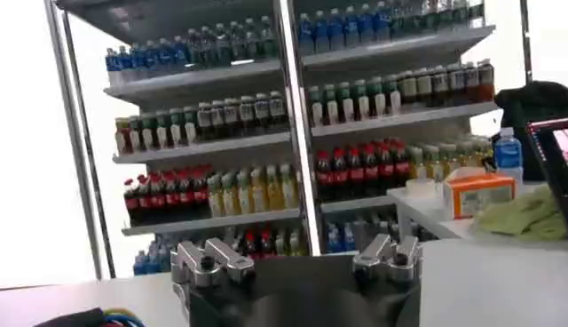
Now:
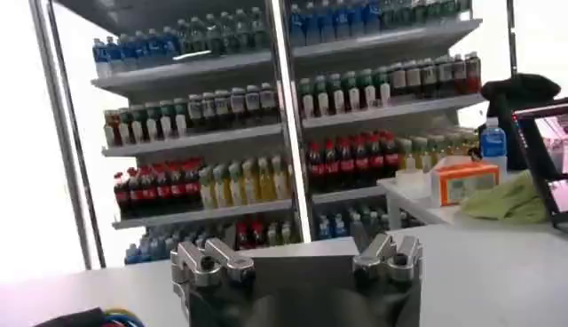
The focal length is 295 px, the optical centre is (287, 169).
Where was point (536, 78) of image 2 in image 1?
[553, 86]
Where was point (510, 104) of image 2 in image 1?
[526, 112]
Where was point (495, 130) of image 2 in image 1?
[510, 140]
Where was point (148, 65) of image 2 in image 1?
[159, 74]
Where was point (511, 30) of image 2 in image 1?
[526, 35]
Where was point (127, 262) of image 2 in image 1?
[136, 270]
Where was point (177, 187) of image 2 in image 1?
[185, 195]
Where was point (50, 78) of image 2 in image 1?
[65, 88]
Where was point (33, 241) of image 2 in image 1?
[45, 245]
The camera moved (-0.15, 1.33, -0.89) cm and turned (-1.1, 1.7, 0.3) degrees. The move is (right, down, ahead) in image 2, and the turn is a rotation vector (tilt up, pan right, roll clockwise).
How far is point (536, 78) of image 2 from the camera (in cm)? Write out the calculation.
Same point in image 1: (553, 86)
Lens distortion: small
Corrected for the turn = (553, 86) rotated by (1.1, -1.7, -0.3) degrees = (539, 81)
Disparity in x = 539 - 536 = 3 px, too small to triangulate
Estimated depth ≈ 113.5 cm
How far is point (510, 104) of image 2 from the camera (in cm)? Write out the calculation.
Same point in image 1: (526, 112)
Lens distortion: small
Corrected for the turn = (526, 112) rotated by (1.1, -1.7, -0.3) degrees = (512, 106)
Disparity in x = 512 - 510 = 2 px, too small to triangulate
Estimated depth ≈ 106.6 cm
